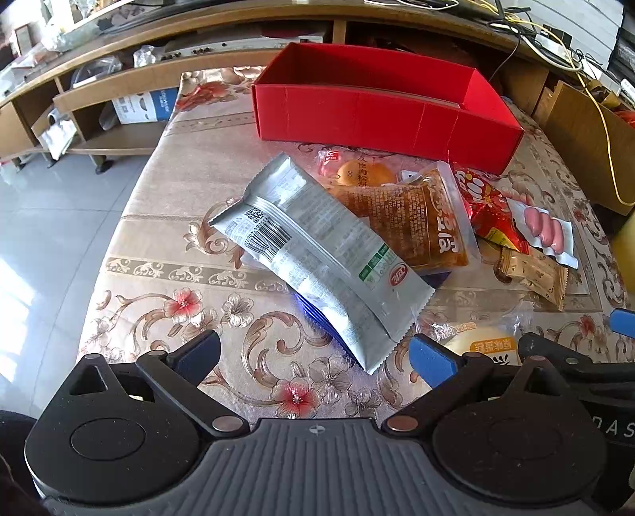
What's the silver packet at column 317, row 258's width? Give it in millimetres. Approx. 61 mm
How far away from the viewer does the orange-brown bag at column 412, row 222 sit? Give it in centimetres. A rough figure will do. Approx. 20 cm
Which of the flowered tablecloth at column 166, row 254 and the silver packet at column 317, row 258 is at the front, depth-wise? The silver packet
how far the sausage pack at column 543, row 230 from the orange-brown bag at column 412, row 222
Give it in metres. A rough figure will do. Approx. 0.16 m
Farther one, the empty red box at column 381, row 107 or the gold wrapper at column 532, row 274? The empty red box
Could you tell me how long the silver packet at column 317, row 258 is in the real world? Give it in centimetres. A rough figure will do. Approx. 14 cm
